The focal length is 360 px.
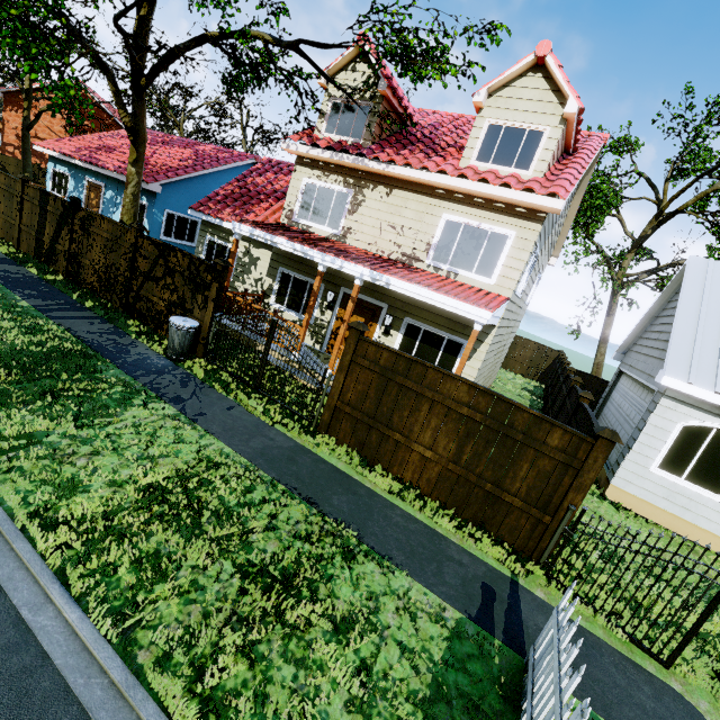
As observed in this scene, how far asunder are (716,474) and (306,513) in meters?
9.19

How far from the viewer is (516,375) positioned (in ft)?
76.4

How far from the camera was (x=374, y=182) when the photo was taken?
10.8 m

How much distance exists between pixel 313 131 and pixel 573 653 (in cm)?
1381

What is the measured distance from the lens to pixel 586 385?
17.5 metres

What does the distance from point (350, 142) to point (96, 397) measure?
9.69m

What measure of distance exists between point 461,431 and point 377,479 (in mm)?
1750

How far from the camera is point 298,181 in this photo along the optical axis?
11969 mm

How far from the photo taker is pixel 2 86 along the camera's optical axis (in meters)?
52.1

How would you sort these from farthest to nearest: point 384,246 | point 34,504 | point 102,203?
point 102,203, point 384,246, point 34,504

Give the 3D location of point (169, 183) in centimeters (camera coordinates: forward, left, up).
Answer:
(1664, 881, 814)

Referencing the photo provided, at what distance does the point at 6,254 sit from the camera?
1235 cm

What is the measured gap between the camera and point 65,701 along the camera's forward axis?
2.77m

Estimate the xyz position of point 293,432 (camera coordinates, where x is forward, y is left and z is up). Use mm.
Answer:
(7254, 1349, -1462)

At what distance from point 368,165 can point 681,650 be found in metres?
11.5

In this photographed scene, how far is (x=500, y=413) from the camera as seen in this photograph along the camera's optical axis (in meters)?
5.91

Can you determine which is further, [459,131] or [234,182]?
[234,182]

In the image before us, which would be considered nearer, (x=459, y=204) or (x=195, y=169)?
(x=459, y=204)

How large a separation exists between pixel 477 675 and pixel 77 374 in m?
7.89

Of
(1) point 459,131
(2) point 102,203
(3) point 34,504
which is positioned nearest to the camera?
(3) point 34,504

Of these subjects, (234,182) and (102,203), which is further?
(102,203)

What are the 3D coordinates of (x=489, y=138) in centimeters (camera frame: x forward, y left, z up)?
(925, -334, 568)

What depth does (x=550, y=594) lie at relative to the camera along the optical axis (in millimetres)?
5414
